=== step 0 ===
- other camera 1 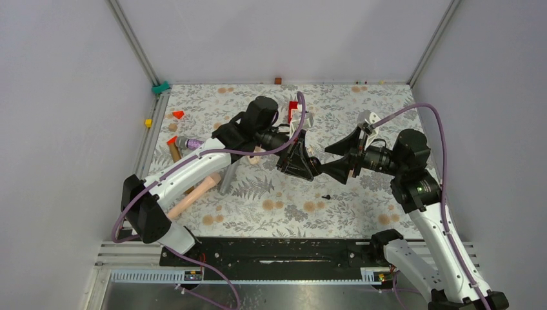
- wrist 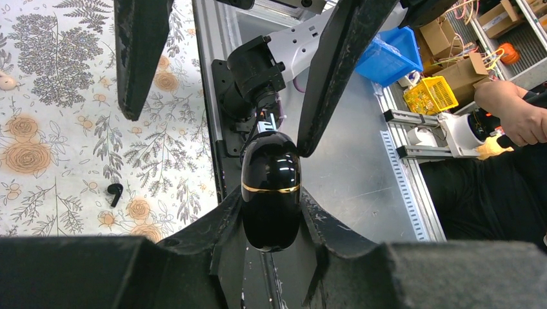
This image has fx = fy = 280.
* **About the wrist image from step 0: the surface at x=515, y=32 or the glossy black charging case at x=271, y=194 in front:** The glossy black charging case at x=271, y=194.
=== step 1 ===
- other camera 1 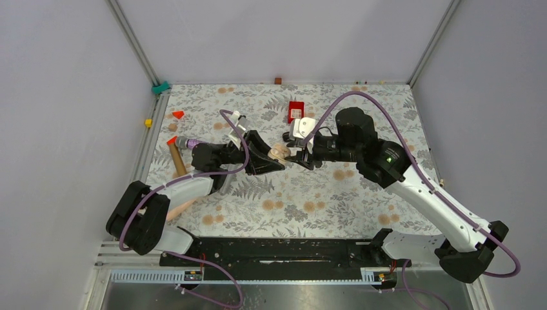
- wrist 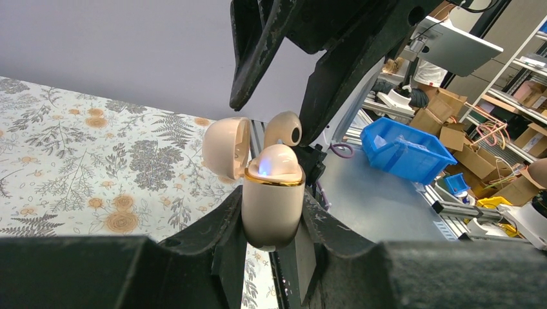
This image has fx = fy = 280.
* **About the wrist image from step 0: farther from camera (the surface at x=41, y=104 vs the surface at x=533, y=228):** The surface at x=533, y=228.
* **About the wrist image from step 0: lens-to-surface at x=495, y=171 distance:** 91.0 cm.
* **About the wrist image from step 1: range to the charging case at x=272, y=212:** 9.1 cm.
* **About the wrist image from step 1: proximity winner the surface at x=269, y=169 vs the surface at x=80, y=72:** The surface at x=269, y=169.
